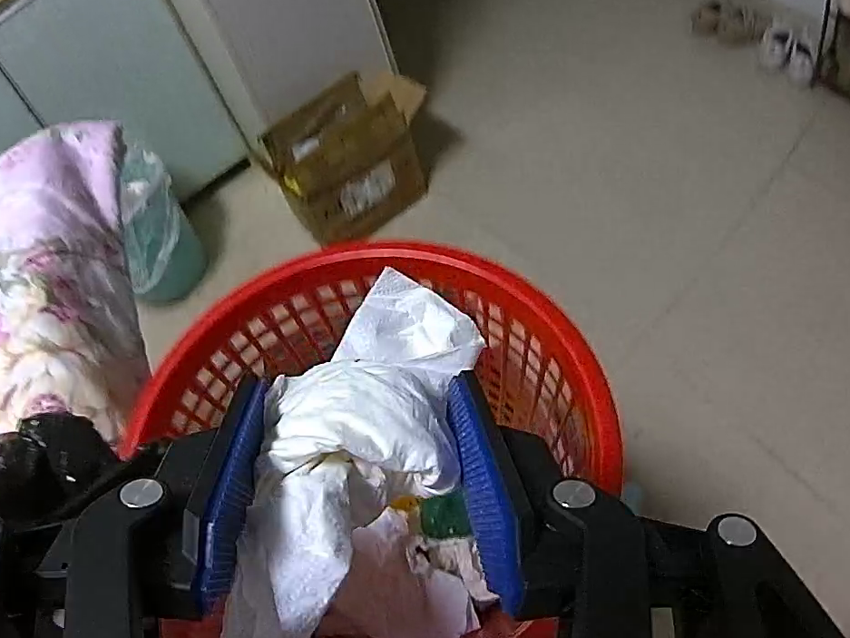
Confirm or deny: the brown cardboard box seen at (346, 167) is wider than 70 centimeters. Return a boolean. false
